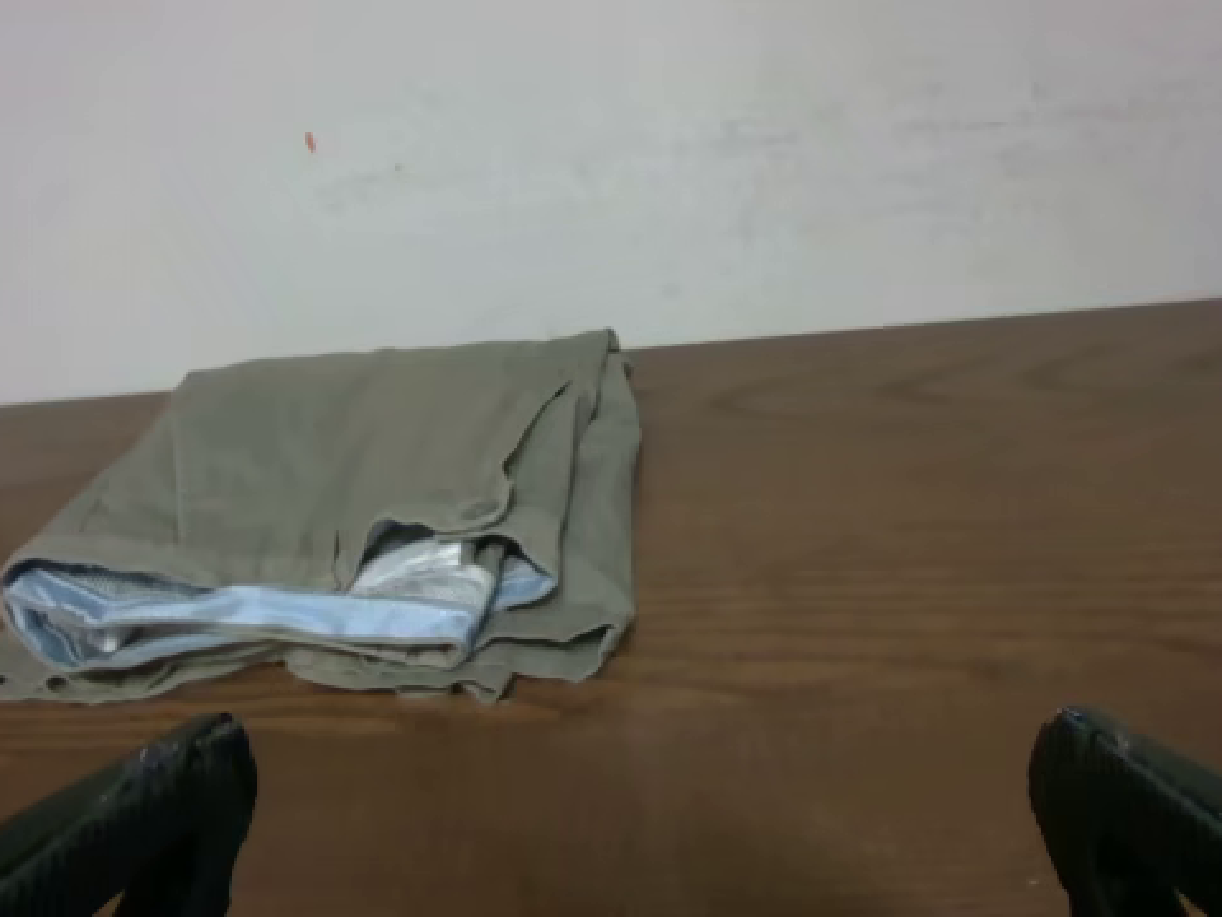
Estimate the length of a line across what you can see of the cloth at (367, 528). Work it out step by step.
Real span ≈ 25.8 cm
Opposite edges: (10, 559), (629, 507)
Span in pixels = √((629 - 10)² + (559 - 507)²) = 621 px
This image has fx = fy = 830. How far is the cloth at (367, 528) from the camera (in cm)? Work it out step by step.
Distance = focal length × real span / span in pixels = 830 × 25.8 / 621 = 34.5 cm
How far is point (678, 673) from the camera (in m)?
0.337
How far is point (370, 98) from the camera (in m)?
0.535
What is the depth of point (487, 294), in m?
0.599
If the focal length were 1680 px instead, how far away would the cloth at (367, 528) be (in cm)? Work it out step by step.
Distance = focal length × real span / span in pixels = 1680 × 25.8 / 621 = 69.8 cm
